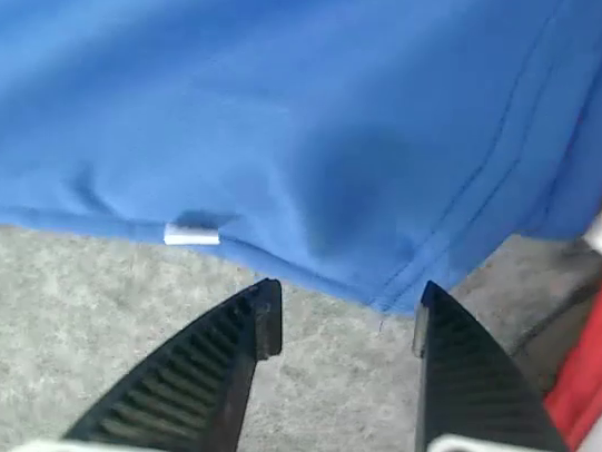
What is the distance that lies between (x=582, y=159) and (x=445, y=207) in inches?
1.42

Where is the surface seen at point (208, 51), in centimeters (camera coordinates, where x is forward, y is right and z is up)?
(11.1, -2.0, 3.9)

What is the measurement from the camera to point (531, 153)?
0.400 feet

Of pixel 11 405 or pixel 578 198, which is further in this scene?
pixel 11 405

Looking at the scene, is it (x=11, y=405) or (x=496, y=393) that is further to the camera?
(x=11, y=405)

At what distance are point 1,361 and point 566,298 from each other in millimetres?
201

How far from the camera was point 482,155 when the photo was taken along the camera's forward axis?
123mm

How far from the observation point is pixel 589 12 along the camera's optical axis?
10.9 cm

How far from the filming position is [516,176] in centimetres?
12.4

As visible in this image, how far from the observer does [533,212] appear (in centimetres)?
12.8

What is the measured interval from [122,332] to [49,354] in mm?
33

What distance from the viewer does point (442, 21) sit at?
0.107m

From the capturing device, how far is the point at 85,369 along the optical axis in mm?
192

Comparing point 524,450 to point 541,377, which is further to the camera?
point 541,377

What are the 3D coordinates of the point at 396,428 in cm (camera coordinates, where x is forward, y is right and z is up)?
(19.8, 3.7, -7.9)

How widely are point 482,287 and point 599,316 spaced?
0.035 metres

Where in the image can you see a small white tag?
(191, 237)

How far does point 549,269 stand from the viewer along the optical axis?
0.151m
